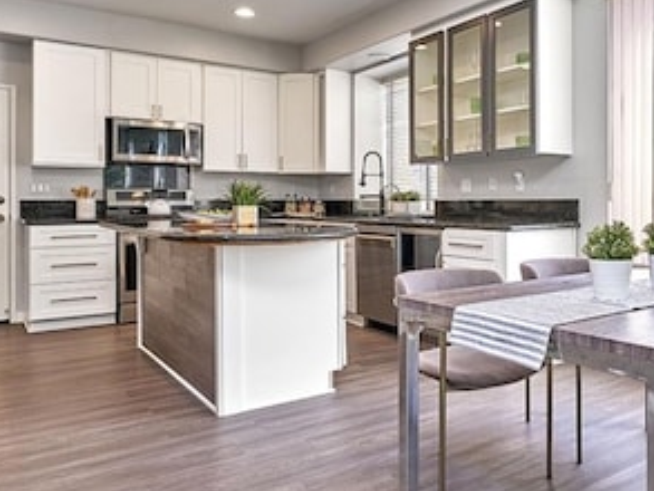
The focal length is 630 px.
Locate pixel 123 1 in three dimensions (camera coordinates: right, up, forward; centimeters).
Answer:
(-165, 208, 570)

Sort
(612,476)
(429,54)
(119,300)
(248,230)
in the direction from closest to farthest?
(612,476) < (248,230) < (429,54) < (119,300)

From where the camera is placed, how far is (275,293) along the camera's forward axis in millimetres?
3412

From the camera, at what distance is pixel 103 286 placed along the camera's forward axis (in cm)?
601

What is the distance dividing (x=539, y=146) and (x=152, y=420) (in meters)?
2.73

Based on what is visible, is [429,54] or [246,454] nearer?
[246,454]

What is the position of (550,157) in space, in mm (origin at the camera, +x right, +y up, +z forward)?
(1596, 628, 4253)

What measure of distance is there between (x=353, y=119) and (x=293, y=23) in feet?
3.63

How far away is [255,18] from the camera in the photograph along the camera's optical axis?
19.9 ft

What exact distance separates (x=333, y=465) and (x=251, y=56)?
16.8 feet

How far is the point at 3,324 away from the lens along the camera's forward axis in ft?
20.2

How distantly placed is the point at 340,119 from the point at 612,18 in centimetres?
332

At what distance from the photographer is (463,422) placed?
297 cm

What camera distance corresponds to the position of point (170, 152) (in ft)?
20.9

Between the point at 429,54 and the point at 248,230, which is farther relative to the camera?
the point at 429,54

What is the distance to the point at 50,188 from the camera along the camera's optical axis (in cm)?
632

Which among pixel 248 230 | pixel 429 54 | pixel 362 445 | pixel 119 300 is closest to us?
pixel 362 445

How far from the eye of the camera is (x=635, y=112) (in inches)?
141

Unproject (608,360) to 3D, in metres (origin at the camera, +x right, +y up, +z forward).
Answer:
(0.61, -0.25, 1.28)

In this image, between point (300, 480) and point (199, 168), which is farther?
point (199, 168)

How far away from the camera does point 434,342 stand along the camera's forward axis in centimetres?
331

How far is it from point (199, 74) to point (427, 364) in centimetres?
495

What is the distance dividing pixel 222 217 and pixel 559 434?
11.3ft
